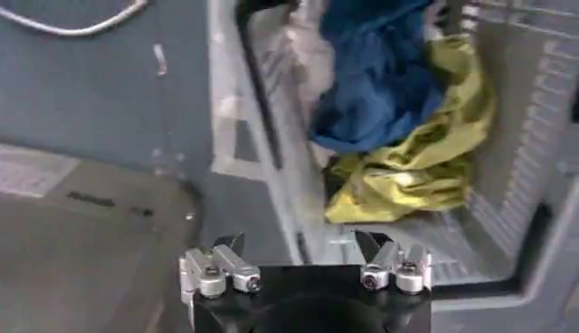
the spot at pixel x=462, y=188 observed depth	0.460 m
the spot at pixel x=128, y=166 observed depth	0.550 m
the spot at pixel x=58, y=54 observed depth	0.454 m
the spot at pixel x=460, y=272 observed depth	0.429 m
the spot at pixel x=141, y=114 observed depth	0.495 m
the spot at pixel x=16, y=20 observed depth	0.432 m
